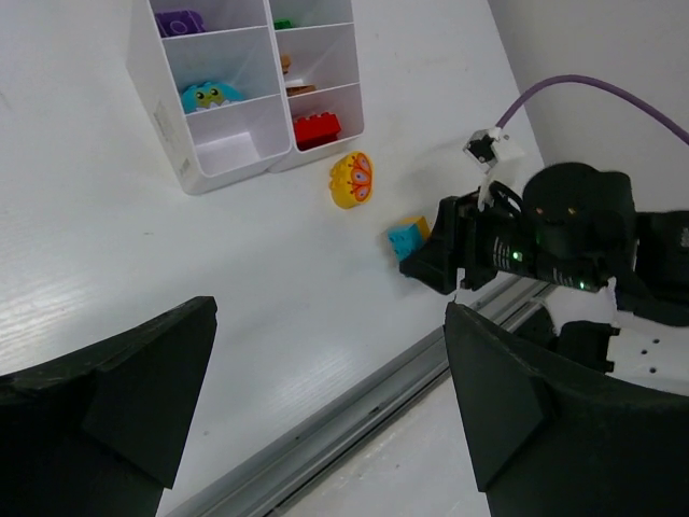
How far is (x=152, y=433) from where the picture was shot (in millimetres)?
102

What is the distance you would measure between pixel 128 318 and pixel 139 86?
21.3 centimetres

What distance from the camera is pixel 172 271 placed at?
15.74 inches

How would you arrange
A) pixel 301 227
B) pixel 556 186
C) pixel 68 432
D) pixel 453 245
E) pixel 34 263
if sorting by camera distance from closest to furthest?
pixel 68 432 < pixel 556 186 < pixel 34 263 < pixel 453 245 < pixel 301 227

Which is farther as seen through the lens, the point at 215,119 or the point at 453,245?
the point at 453,245

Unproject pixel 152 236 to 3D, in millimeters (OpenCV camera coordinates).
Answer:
(-180, -24, 394)

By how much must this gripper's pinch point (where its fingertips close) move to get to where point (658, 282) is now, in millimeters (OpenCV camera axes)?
(243, -1, 167)

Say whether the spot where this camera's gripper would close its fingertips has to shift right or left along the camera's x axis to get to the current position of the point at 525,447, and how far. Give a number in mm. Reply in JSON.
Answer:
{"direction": "right", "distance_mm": 42}

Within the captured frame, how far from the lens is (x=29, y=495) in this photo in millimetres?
67

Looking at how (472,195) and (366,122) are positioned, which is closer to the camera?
(472,195)

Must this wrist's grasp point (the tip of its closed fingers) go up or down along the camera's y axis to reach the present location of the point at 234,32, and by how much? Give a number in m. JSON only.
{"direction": "up", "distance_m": 0.203}

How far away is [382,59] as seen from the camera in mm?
579

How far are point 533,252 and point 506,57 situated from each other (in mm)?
519

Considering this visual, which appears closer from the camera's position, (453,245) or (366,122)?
(453,245)

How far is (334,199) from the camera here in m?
0.506

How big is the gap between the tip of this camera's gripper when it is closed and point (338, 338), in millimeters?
346

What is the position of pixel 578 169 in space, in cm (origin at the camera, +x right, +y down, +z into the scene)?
(17.6, -7.0, 31.5)

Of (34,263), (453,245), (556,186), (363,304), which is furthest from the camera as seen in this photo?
(363,304)

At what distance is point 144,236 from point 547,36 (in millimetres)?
732

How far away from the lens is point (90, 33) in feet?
1.265

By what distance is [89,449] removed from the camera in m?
0.077

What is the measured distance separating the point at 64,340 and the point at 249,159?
0.794 feet

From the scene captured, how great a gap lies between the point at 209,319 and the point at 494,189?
334mm

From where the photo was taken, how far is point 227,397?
41.3cm

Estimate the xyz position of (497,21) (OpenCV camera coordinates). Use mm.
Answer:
(279, -438, 760)

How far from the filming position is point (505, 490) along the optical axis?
9.2cm

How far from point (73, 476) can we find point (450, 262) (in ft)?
1.269
